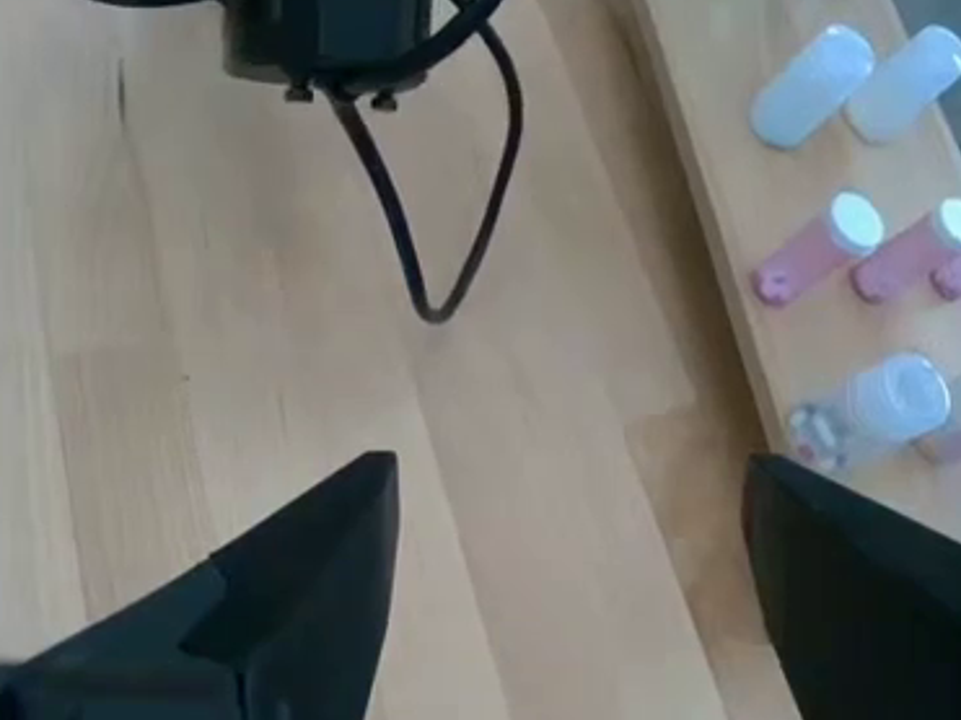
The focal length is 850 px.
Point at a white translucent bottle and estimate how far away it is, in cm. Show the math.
Location: (881, 410)
Edge pixels: (850, 381), (887, 452)
Apparent size = sqrt((887 - 850)**2 + (452 - 381)**2) = 80 px
Actual size ~ 3.2 cm
Distance = focal length * actual size / apparent size = 850 * 3.2 / 80 = 34.0 cm
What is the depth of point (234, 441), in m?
0.34
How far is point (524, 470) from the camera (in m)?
0.38
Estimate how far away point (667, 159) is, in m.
0.48
